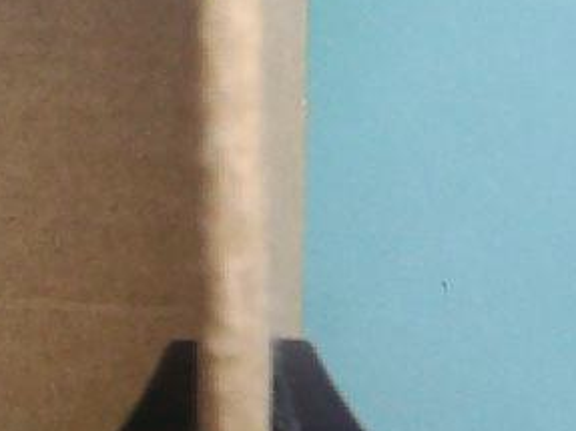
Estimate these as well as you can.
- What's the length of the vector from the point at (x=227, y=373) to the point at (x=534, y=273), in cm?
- 36.4 cm
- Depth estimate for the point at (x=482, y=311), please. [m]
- 0.425 m
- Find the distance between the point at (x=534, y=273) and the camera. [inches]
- 17.0 in
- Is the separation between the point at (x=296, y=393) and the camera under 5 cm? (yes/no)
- no
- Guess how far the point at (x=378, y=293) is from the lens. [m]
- 0.427 m
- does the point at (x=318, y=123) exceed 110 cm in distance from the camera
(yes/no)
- no
